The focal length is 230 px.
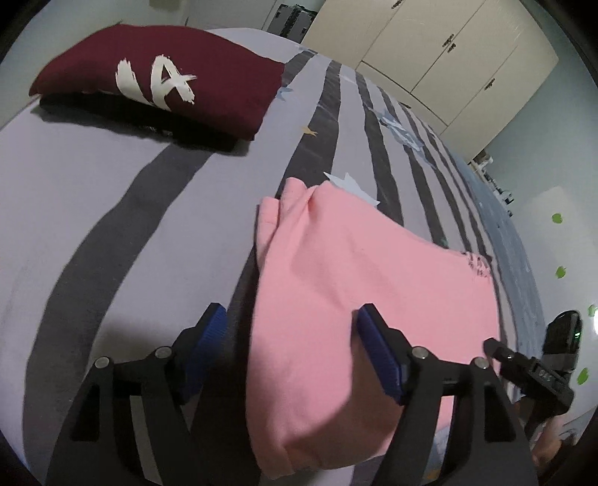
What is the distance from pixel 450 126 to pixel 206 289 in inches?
78.29

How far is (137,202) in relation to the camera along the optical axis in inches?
5.12

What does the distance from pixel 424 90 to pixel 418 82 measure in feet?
0.257

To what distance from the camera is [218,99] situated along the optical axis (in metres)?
0.158

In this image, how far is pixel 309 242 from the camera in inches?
5.51

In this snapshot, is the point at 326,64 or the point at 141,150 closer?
the point at 141,150

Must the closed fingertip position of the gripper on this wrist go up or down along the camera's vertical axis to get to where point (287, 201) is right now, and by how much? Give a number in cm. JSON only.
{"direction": "up", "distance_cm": 6.6}

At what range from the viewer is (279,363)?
0.098m

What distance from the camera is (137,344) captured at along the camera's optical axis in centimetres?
9.1

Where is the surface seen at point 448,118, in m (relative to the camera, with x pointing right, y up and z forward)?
(1.192, 0.983, 1.250)

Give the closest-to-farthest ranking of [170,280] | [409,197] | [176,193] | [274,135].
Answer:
[170,280] → [176,193] → [274,135] → [409,197]

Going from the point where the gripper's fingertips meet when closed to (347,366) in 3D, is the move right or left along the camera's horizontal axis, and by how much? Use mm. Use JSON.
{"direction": "right", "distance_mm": 28}

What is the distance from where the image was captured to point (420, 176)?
0.387 m

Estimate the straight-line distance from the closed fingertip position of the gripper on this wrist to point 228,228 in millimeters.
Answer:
69

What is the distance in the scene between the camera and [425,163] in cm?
45.4

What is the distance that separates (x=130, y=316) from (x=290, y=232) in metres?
0.108

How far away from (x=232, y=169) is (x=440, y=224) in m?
0.328

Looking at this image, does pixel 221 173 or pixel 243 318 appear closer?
pixel 243 318

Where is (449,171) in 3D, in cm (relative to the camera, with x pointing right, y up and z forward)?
(47.7, 22.9, 55.2)

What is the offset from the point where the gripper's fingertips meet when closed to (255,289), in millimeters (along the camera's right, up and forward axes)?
(-24, 8, 8)

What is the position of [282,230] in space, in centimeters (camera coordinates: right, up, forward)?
(-0.7, 0.9, 13.9)

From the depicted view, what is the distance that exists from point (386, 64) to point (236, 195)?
1.626m

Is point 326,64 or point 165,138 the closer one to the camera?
point 165,138

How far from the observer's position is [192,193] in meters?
0.153

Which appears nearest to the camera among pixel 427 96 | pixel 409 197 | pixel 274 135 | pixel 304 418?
pixel 304 418

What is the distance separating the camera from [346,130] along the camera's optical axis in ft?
1.066

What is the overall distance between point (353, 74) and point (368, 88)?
132 millimetres
